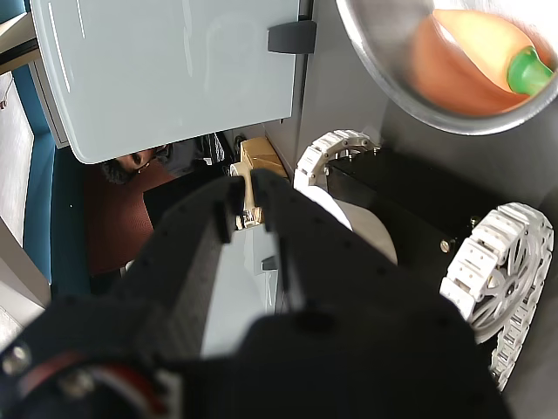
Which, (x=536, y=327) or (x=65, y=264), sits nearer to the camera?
(x=536, y=327)

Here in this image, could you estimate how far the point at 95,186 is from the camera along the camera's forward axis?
4438mm

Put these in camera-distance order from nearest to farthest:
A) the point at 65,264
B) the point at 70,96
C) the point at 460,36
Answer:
the point at 460,36 → the point at 70,96 → the point at 65,264

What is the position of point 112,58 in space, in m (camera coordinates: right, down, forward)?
(-0.212, -0.206, 0.434)

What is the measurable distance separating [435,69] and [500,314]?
0.650ft

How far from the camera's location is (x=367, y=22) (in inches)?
9.87

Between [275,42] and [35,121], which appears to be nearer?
[275,42]

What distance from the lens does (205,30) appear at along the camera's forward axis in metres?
0.456

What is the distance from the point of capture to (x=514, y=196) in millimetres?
254

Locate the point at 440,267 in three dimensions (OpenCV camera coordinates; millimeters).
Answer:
(118, 38, 237)

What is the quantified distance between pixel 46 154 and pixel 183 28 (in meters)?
5.097

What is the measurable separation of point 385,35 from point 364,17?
0.022 metres

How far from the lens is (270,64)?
531 mm

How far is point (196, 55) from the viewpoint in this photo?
0.480 m

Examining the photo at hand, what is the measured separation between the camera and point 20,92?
13.325 feet

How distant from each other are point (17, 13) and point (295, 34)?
4.366 m

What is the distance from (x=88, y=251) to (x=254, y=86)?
413.8 cm

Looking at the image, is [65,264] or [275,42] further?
[65,264]

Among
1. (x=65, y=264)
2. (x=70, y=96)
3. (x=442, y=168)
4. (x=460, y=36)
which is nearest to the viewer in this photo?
(x=460, y=36)

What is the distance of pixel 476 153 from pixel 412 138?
90 mm

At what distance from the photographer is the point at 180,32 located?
446mm

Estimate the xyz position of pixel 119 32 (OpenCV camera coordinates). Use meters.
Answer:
(-0.197, -0.234, 0.411)

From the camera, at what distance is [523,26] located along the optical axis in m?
0.188
